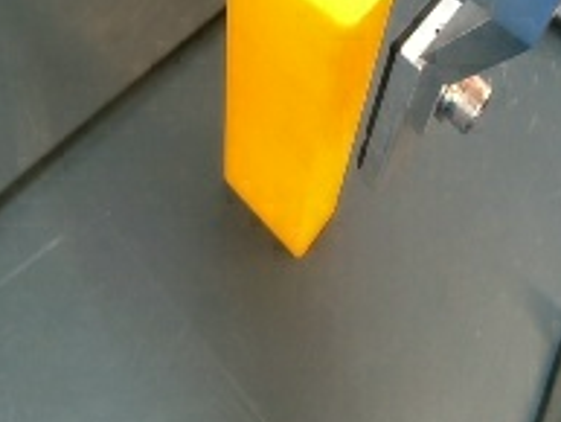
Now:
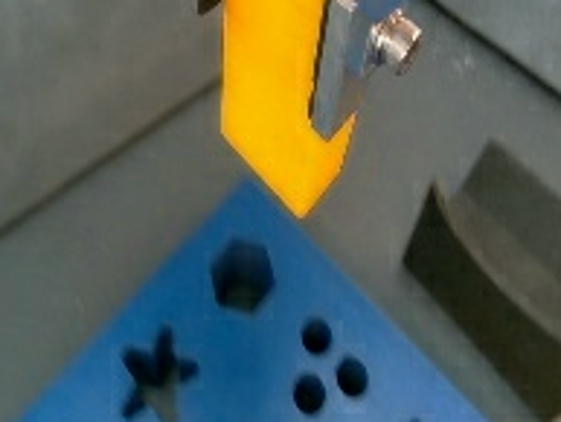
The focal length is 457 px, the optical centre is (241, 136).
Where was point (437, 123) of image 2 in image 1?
[487, 181]
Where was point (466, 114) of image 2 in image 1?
[532, 154]
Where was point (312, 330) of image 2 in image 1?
out of view
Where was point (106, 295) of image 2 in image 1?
out of view
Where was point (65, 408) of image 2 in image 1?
out of view
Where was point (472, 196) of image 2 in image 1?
out of view
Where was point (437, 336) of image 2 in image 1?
out of view
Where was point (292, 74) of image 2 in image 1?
moved
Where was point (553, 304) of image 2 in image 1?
out of view
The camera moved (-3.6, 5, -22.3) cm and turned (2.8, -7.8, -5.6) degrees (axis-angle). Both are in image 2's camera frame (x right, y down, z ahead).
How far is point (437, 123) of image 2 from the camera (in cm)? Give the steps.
In image 1: (487, 181)
Lens distortion: small, but non-square pixels can throw off triangulation
Estimated depth ≈ 42.8 cm
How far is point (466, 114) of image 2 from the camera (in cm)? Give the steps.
In image 1: (532, 154)
Lens distortion: small
Corrected for the turn = (532, 154) rotated by (-2.8, 7.8, 5.6) degrees = (625, 214)
Parallax in x = 625 − 466 = 159 px
Pixels from centre = 625 − 241 = 384 px
Depth = (focal length × move right − pixels from centre × move ahead) ÷ parallax = (457 × (-3.6) − 384 × (-22.3)) ÷ 159 = (-1645.2 − (-8563.2)) ÷ 159 = 6918 ÷ 159 = 43.5 cm
